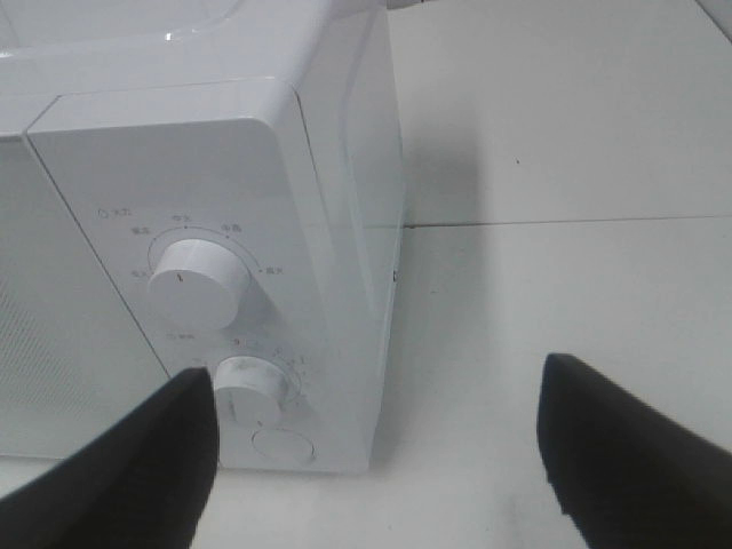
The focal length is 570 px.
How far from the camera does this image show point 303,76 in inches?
8.67

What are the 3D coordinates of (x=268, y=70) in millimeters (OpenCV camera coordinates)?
(-38, -70, 220)

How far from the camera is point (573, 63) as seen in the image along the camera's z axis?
75.8cm

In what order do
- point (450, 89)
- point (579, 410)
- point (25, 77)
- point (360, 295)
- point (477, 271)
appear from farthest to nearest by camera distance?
point (450, 89) > point (477, 271) > point (360, 295) > point (25, 77) > point (579, 410)

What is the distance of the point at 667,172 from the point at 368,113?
35.6cm

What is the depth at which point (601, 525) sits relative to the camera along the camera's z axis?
9.5cm

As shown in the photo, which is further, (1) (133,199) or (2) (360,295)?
(2) (360,295)

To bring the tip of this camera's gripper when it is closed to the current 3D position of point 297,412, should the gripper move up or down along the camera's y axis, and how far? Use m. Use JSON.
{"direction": "down", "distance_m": 0.052}

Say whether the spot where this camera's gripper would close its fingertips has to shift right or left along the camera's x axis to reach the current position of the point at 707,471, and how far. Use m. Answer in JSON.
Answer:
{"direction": "right", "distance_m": 0.048}

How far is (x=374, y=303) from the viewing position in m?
0.37

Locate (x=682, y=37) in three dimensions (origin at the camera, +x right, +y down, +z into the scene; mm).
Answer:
(433, -297, 791)

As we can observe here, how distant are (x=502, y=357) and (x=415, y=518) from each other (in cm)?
13.4

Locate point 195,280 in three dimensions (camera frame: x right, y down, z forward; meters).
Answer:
(-0.066, 0.010, 0.221)

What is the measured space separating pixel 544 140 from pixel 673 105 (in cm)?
16.3

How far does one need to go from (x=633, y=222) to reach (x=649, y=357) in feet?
0.51

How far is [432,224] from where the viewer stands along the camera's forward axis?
53.6cm

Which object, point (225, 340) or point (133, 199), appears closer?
point (133, 199)

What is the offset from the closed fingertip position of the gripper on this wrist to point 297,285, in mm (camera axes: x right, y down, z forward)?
(-29, -18, 118)

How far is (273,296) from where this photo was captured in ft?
0.81

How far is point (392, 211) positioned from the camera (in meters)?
0.46

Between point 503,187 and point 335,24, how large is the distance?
32.7cm

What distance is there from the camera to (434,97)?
2.350 ft

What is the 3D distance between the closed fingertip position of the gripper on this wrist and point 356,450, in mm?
218

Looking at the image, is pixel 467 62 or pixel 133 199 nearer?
pixel 133 199

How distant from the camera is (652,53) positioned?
76.3 centimetres

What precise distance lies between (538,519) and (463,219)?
0.28m

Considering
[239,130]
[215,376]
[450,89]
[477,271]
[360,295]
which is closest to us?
[239,130]
